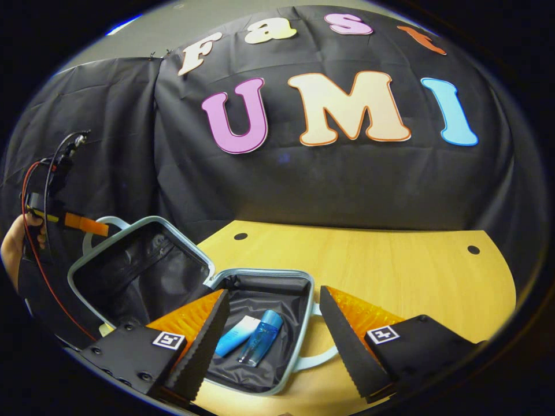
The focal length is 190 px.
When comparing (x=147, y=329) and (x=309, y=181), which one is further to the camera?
(x=309, y=181)

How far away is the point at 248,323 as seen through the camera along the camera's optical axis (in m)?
0.308

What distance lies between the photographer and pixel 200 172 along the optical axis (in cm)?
79.2

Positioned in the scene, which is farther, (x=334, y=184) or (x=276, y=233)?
(x=276, y=233)

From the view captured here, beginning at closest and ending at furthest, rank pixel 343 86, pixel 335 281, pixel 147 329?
pixel 147 329, pixel 335 281, pixel 343 86

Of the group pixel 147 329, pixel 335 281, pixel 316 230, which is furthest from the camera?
pixel 316 230

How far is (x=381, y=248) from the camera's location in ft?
1.645

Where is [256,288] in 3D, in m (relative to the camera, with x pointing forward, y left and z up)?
(0.398, 0.047, -0.215)

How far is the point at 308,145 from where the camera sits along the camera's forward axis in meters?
0.590

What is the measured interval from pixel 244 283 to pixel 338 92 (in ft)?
2.320

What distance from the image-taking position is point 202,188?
834 millimetres

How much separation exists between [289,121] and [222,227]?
588mm

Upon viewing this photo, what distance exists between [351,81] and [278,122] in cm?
32.1

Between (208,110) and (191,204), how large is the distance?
53.6 centimetres

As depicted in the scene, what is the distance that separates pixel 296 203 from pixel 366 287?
42.7cm

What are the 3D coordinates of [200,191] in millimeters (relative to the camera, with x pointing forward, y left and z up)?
(846, 374, 93)

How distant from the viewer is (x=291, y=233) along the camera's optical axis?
0.689 metres

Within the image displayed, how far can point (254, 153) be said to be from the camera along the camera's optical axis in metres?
0.668

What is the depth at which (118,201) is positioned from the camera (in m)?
0.632

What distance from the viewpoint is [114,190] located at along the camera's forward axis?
23.82 inches

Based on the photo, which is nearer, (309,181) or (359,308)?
(359,308)

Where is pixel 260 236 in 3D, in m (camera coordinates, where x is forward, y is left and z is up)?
(0.706, 0.065, -0.122)

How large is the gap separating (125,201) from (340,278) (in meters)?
0.950
